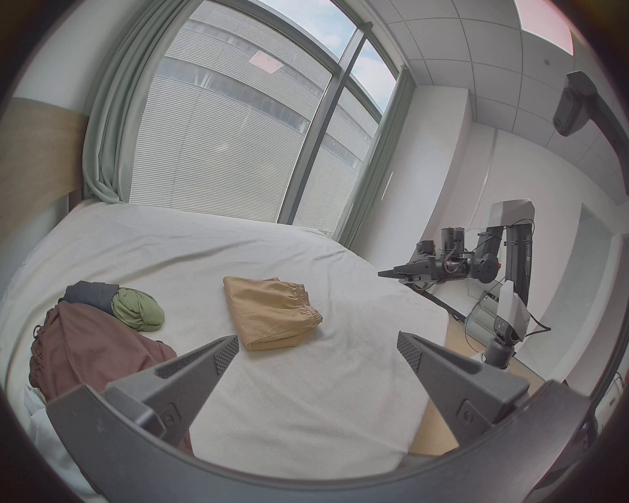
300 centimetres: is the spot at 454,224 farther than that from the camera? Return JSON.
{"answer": false}
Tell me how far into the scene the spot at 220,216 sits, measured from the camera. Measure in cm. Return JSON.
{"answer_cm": 109.7}
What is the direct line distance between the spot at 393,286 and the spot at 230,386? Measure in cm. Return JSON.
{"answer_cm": 103.1}
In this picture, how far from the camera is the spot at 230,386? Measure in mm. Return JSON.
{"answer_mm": 241}
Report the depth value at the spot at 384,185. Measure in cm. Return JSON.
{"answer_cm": 205.4}
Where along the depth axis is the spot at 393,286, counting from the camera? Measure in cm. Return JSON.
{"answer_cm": 102.6}
